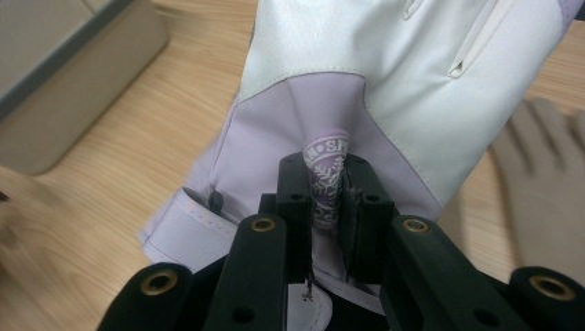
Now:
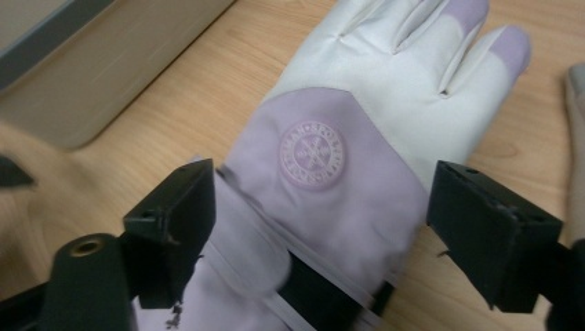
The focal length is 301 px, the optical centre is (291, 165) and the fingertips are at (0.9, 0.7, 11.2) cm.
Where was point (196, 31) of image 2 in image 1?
[131, 76]
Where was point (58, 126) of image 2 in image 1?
[25, 157]
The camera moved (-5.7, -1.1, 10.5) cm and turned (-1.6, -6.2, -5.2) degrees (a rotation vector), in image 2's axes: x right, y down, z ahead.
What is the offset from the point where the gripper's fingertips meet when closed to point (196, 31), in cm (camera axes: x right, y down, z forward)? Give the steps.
Match in image 1: (131, 76)
Lens distortion: small
Corrected for the turn = (131, 76) rotated by (1.6, 6.2, 5.2) degrees = (178, 59)
Shift in y = 59 − 31 = 28 px
Pixels from centre = 59 − 165 = -106 px
Depth = (focal length × move down − pixels from centre × move ahead) / shift = (301 × (-1.1) − (-106) × 10.5) / 28 = (-331.1 − (-1113)) / 28 = 781.9 / 28 = 27.9 cm
Right of the camera ≈ -8.9 cm
Down from the camera ≈ -12.5 cm
From the fingertips = (right, down, depth) − fingertips = (-8.9, -12.5, 27.9) − (0.9, 0.7, 11.2) = (-9.8, -13.2, 16.7) cm
Between the fingers? no
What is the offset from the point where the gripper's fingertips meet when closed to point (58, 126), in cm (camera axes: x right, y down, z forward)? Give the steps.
Match in image 1: (25, 157)
Lens distortion: small
Corrected for the turn = (25, 157) rotated by (1.6, 6.2, 5.2) degrees = (80, 129)
Shift in x = 80 − 58 = 22 px
Pixels from centre = 80 − 291 = -211 px
Depth = (focal length × move right − pixels from centre × move ahead) / shift = (301 × (-5.7) − (-211) × 10.5) / 22 = (-1715.7 − (-2215.5)) / 22 = 499.8 / 22 = 22.7 cm
Right of the camera ≈ -17.8 cm
Down from the camera ≈ -3.0 cm
From the fingertips = (right, down, depth) − fingertips = (-17.8, -3.0, 22.7) − (0.9, 0.7, 11.2) = (-18.7, -3.7, 11.5) cm
Between the fingers? no
